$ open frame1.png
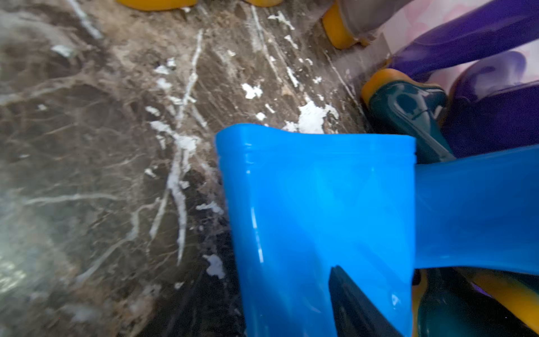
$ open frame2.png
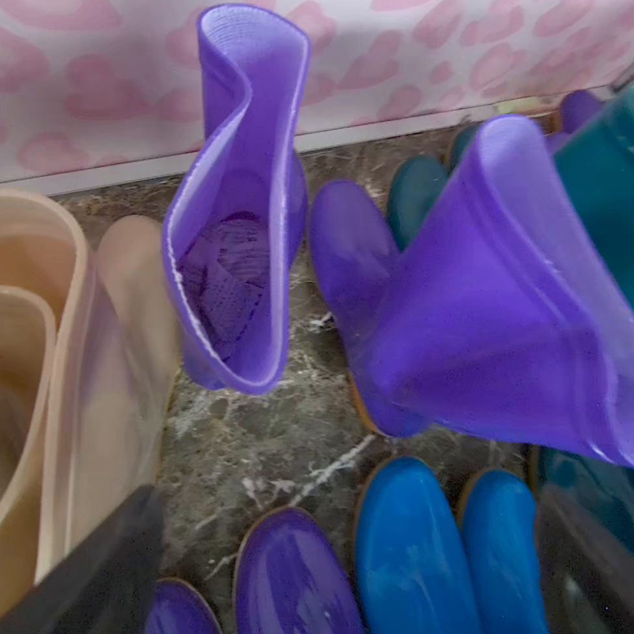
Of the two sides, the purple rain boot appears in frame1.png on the right.
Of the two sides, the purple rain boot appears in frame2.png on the right.
